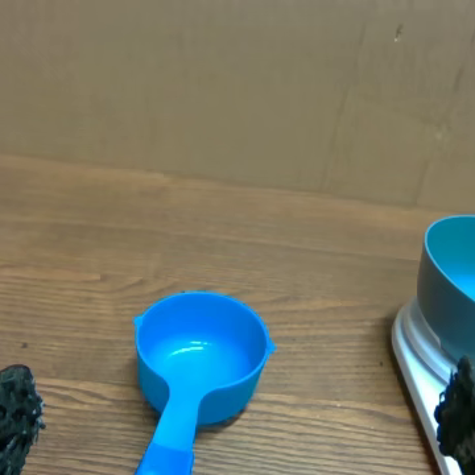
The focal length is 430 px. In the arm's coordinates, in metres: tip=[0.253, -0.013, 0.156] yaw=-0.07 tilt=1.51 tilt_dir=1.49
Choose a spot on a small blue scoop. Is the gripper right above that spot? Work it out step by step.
Small blue scoop: pixel (205, 347)
Spot straight below the gripper: below the picture
Offset right in the picture: about -0.008 m
Offset up in the picture: about 0.171 m
Picture right, in the arm's axes = (cos(yaw), sin(yaw)) = (cos(-0.07), sin(-0.07)) = (0.998, -0.070)
Picture up, in the arm's axes = (-sin(yaw), cos(yaw)) = (0.070, 0.998)
Move = offset right * picture right + offset up * picture up = -0.008 * (0.998, -0.070) + 0.171 * (0.070, 0.998) = (0.004, 0.171) m
Goal = tip + move = (0.253, -0.013) + (0.004, 0.171) = (0.257, 0.158) m
Length of the move = sqrt(0.004^2 + 0.171^2) = 0.171 m
Lined up (within 0.02 m)? 0.171 >= 0.02, so no
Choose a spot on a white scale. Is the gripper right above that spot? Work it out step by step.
White scale: pixel (425, 363)
Spot straight below the gripper: below the picture
Offset right in the picture: about 0.155 m
Offset up in the picture: about 0.164 m
Picture right, in the arm's axes = (cos(yaw), sin(yaw)) = (cos(-0.07), sin(-0.07)) = (0.998, -0.070)
Picture up, in the arm's axes = (-sin(yaw), cos(yaw)) = (0.070, 0.998)
Move = offset right * picture right + offset up * picture up = 0.155 * (0.998, -0.070) + 0.164 * (0.070, 0.998) = (0.166, 0.153) m
Goal = tip + move = (0.253, -0.013) + (0.166, 0.153) = (0.419, 0.140) m
Length of the move = sqrt(0.166^2 + 0.153^2) = 0.226 m
Lined up (within 0.02 m)? 0.226 >= 0.02, so no
